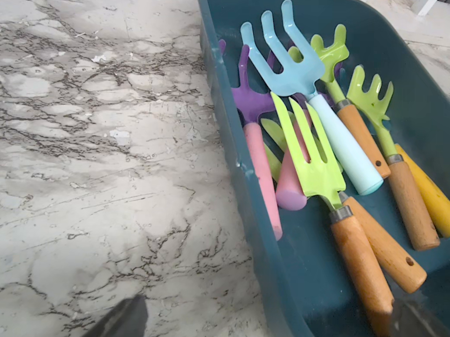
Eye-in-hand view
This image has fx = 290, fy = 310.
Relative to the gripper, how far over to the left or right is the wooden handle at (x=406, y=271)? Give it in cm. Leave out the unit. Count right as positive. 10.0
So how far away from us is the wooden handle at (x=406, y=271) in this picture? Give it in cm. Leave out the unit. 21.0
